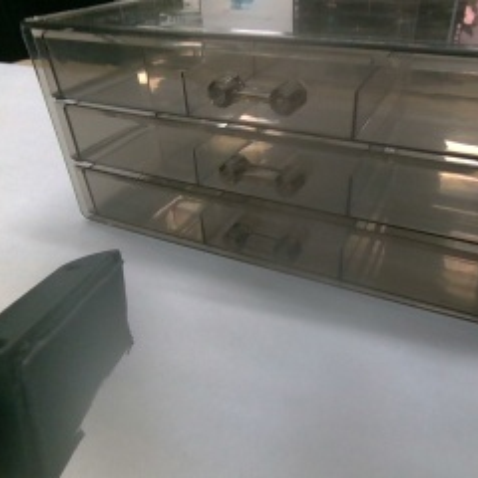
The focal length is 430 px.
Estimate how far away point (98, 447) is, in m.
0.141
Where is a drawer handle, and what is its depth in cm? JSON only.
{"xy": [287, 178], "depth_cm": 17.4}
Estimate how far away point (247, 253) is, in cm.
21.0
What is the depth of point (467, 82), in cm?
13.3
